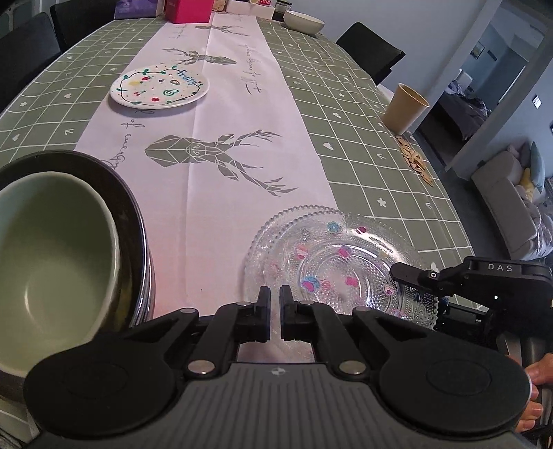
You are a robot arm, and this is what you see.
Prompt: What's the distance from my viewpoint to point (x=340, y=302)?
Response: Approximately 0.186 metres.

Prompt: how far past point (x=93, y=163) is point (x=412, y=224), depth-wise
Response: 0.203 metres more distance.

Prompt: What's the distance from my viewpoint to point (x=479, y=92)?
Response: Looks like 3.386 metres.

